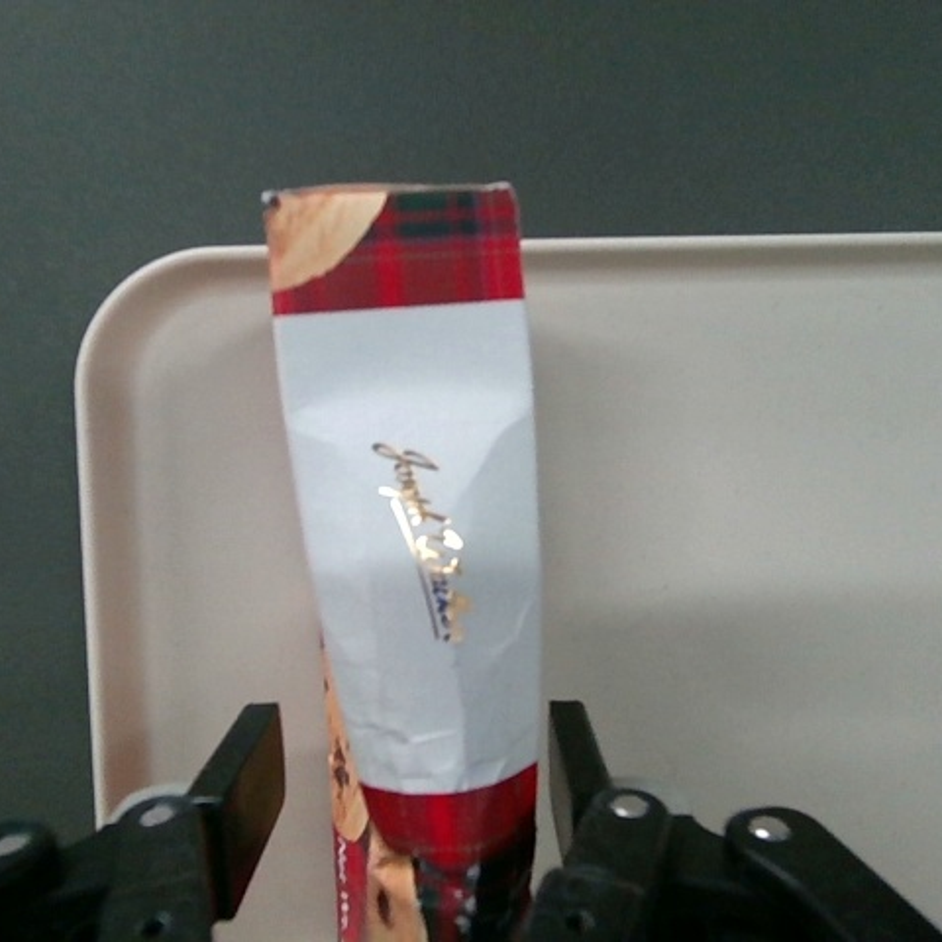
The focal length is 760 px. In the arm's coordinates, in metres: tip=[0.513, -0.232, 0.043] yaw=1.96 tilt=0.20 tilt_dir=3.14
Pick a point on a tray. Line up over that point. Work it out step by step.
Tray: at (813, 442)
Where the gripper would land: (406, 724)
Offset right in the image ≈ 0.108 m
Offset up in the image ≈ 0.062 m
Image right, in the arm's axes = (cos(yaw), sin(yaw)) = (cos(1.96), sin(1.96)) = (-0.379, 0.925)
Image up, in the arm's axes = (-sin(yaw), cos(yaw)) = (-0.925, -0.379)
Move = offset right × image right + offset up × image up = 0.108 × (-0.379, 0.925) + 0.062 × (-0.925, -0.379) = (-0.098, 0.076) m
New position = tip + move = (0.513, -0.232) + (-0.098, 0.076) = (0.415, -0.156) m
Length of the move = √((-0.098)² + 0.076²) = 0.124 m
Lined up already (within 0.02 m)? 0.124 ≥ 0.02, so no
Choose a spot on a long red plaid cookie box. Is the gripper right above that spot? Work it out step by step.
Long red plaid cookie box: at (393, 279)
Where the gripper would land: (406, 724)
Offset right in the image ≈ -0.002 m
Offset up in the image ≈ 0.080 m
Image right, in the arm's axes = (cos(yaw), sin(yaw)) = (cos(1.96), sin(1.96)) = (-0.379, 0.925)
Image up, in the arm's axes = (-sin(yaw), cos(yaw)) = (-0.925, -0.379)
Move = offset right × image right + offset up × image up = -0.002 × (-0.379, 0.925) + 0.080 × (-0.925, -0.379) = (-0.073, -0.032) m
New position = tip + move = (0.513, -0.232) + (-0.073, -0.032) = (0.440, -0.264) m
Length of the move = √((-0.073)² + (-0.032)²) = 0.080 m
Lined up (within 0.02 m)? 0.080 ≥ 0.02, so no
